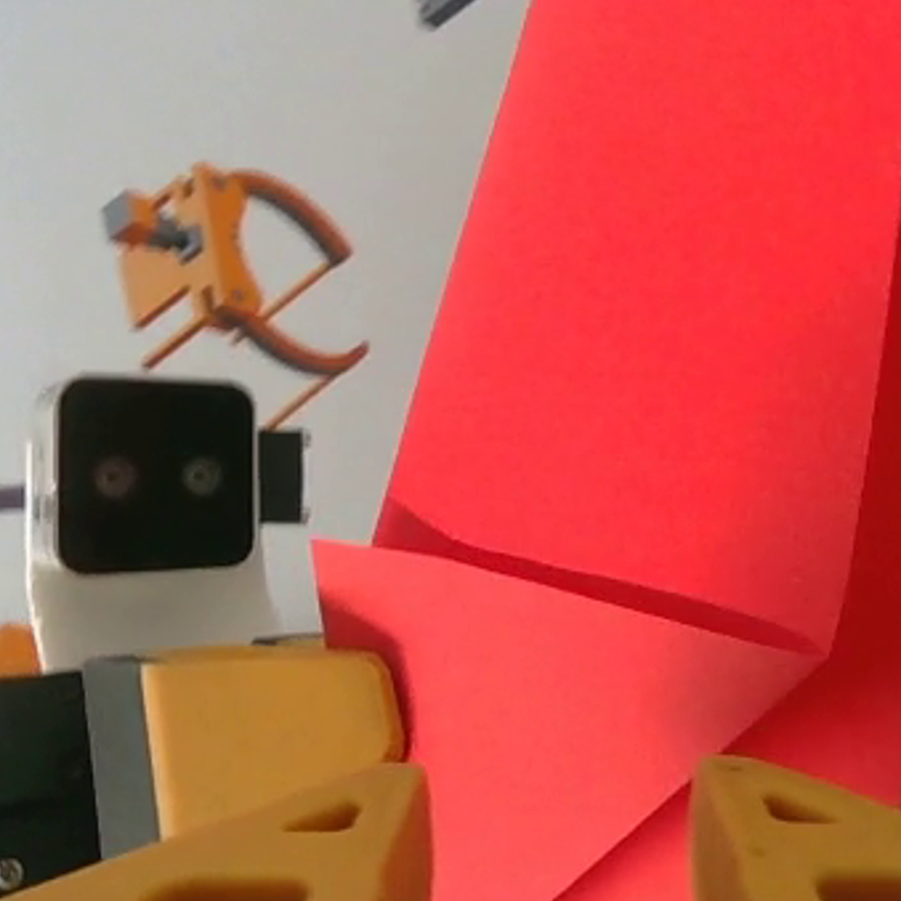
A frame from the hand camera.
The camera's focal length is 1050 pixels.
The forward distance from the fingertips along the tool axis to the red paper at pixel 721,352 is 47 millimetres.
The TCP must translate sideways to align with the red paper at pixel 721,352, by 19 millimetres to the right.
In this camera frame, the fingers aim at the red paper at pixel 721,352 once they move up.
